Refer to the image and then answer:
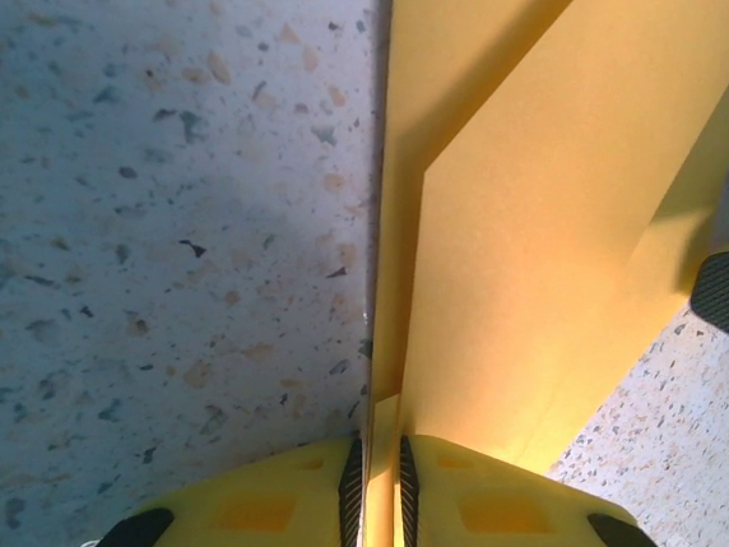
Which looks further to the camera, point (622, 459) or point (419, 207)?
point (622, 459)

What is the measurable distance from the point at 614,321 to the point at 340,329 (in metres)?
0.072

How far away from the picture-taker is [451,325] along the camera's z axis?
8.6cm

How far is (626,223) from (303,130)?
0.241 ft

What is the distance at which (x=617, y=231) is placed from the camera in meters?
0.102

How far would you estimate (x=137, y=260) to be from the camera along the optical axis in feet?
0.204

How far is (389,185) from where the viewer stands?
73 millimetres

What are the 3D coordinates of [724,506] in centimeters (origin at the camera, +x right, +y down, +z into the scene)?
(15.6, 10.1, 20.9)

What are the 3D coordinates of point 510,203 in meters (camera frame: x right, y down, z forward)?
(0.024, -0.012, 0.082)

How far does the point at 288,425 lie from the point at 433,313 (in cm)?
3.1

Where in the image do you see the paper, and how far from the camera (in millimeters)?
[539, 225], 87 millimeters

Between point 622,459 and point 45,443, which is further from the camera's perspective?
point 622,459

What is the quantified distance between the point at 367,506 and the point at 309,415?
27mm

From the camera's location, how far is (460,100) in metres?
0.072

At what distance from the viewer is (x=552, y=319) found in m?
0.100

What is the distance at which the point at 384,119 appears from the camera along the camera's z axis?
0.231ft

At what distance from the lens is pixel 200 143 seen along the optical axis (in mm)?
61

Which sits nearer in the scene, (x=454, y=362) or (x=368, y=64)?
(x=368, y=64)
